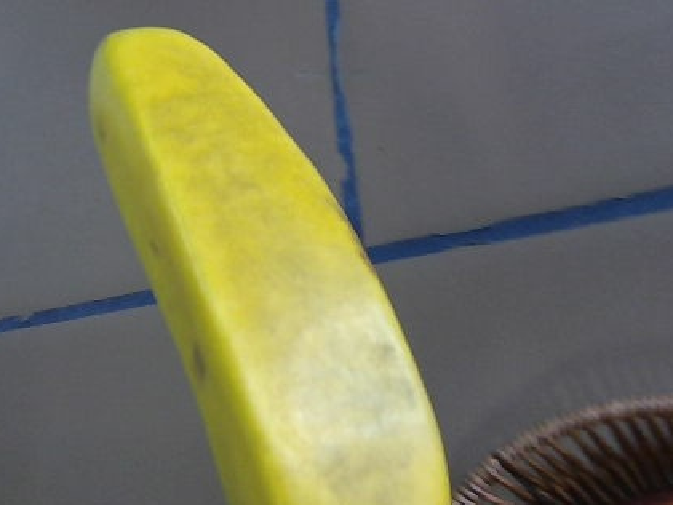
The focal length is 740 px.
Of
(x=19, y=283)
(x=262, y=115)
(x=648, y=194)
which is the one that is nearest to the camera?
(x=262, y=115)

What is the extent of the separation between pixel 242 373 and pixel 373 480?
0.025 m

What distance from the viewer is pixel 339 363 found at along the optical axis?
0.123m

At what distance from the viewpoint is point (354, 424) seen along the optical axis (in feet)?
0.388

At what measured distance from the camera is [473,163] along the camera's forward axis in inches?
14.90

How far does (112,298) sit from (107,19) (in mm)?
212

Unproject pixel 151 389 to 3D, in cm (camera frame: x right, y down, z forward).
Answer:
(-11.4, 8.4, 45.2)

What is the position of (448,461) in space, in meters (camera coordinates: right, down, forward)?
(0.052, 0.098, 0.362)

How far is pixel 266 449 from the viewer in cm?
11.2

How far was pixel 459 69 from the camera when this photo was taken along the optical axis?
391 mm

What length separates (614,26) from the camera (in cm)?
35.7

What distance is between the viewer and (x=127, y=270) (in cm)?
47.9

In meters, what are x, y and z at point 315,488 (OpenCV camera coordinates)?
(-0.003, 0.035, 0.111)

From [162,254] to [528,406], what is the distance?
0.838ft

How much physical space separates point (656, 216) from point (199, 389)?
26.9 cm

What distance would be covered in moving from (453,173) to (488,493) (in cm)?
15.6

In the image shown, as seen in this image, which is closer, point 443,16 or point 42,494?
point 443,16

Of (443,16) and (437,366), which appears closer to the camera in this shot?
(437,366)

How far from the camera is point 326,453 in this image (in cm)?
11.4

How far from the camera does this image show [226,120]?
145 mm

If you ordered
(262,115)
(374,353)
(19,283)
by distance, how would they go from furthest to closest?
1. (19,283)
2. (262,115)
3. (374,353)

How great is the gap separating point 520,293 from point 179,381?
0.207 meters
